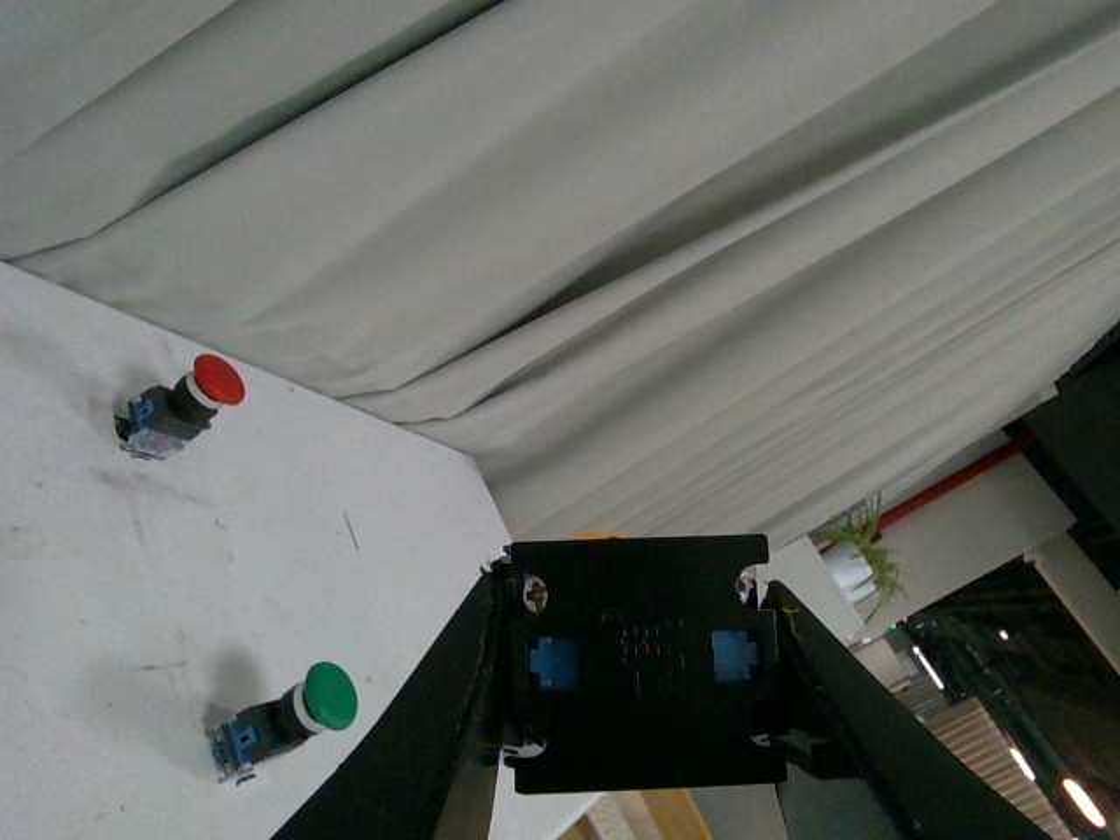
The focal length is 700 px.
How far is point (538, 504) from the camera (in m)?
1.021
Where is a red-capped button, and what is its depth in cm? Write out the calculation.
Location: (216, 377)
Edges: (196, 358), (239, 401)
Size in pixels = √((239 - 196)² + (401 - 358)²) = 61 px
True size ≈ 3.7 cm
Distance from the camera = focal length × true size / size in pixels = 700 × 3.7 / 61 = 42.5 cm
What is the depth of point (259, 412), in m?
0.602
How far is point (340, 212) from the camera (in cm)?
49.1
